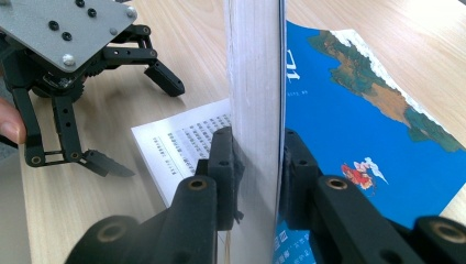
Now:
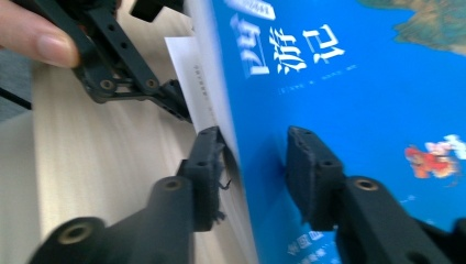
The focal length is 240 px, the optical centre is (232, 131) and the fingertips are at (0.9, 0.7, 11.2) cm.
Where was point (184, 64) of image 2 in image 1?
[144, 139]
